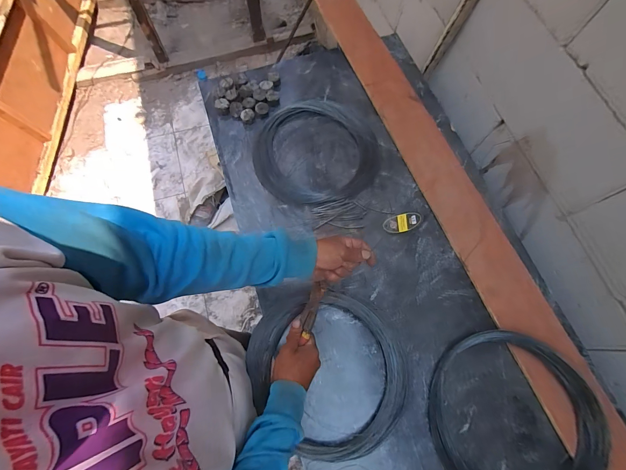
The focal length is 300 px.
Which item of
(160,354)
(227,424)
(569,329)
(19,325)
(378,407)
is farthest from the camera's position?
(569,329)

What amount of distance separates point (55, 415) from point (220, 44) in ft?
6.793

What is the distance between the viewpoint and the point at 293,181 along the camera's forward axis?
74.1 cm

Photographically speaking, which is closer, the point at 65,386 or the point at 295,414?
the point at 65,386

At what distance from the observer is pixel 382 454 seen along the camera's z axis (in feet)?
1.782

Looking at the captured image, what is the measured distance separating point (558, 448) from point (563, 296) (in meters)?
0.339

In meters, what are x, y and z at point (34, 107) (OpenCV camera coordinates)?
(-1.330, -0.609, 1.397)

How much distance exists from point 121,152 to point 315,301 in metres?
1.544

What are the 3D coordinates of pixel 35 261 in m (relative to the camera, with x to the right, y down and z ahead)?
(-0.212, 0.020, 0.223)

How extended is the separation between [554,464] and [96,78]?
7.590 ft

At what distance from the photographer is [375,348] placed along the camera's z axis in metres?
0.613

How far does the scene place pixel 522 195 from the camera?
2.665ft

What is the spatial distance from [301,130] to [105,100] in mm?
1457

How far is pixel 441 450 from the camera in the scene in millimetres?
551

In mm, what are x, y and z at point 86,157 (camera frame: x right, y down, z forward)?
(-1175, -400, 1525)

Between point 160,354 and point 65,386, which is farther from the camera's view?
point 160,354

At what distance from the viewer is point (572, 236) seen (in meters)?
0.705

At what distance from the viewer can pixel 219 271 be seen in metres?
0.435

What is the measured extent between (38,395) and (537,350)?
723mm

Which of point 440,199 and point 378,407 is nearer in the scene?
point 378,407

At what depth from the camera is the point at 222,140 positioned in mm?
767

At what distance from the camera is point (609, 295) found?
0.662m

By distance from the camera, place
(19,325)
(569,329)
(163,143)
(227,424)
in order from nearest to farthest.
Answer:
(19,325)
(227,424)
(569,329)
(163,143)
